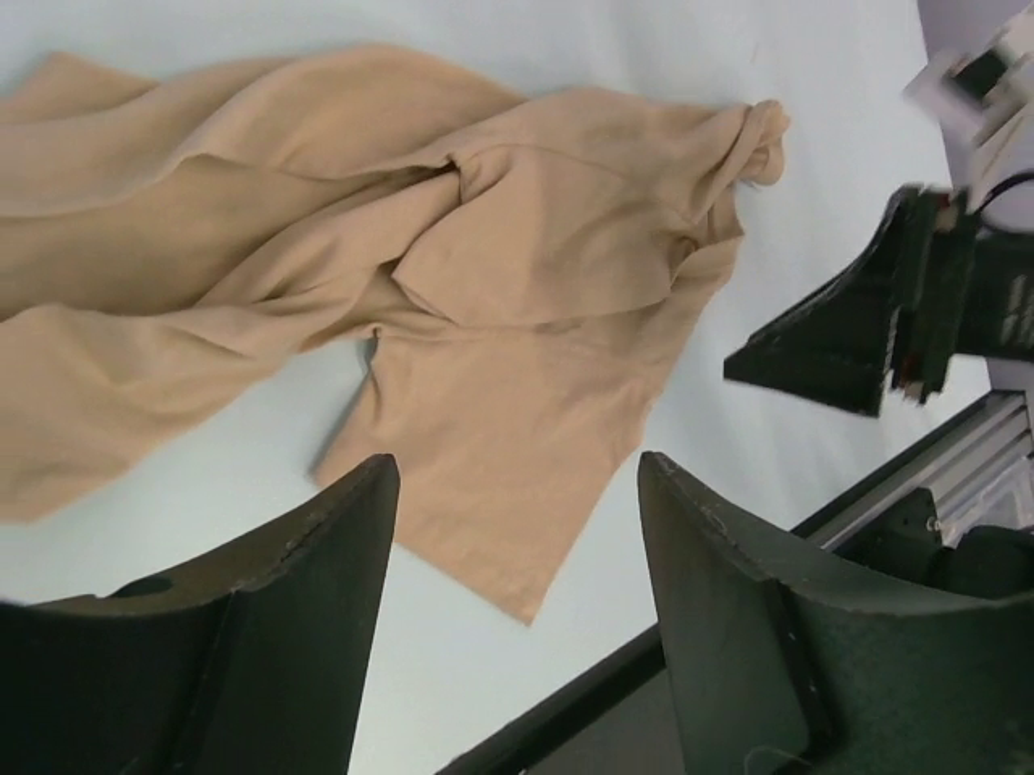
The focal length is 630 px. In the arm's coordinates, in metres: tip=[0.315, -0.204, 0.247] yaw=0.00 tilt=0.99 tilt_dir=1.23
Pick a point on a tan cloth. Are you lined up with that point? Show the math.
Tan cloth: pixel (220, 218)
Where the gripper would land if it went straight down: (333, 429)
Gap right in the image ≈ -0.060 m
Gap up in the image ≈ 0.107 m
Image right, in the arm's axes = (cos(yaw), sin(yaw)) = (cos(0.00), sin(0.00)) = (1.000, 0.000)
Image up, in the arm's axes = (-sin(yaw), cos(yaw)) = (0.000, 1.000)
Move = gap right × image right + gap up × image up = -0.060 × (1.000, 0.000) + 0.107 × (0.000, 1.000) = (-0.060, 0.107) m
Goal = tip + move = (0.315, -0.204) + (-0.060, 0.107) = (0.255, -0.097) m
Distance to move = √((-0.060)² + 0.107²) = 0.123 m
Lined up (within 0.02 m)? 0.123 ≥ 0.02, so no
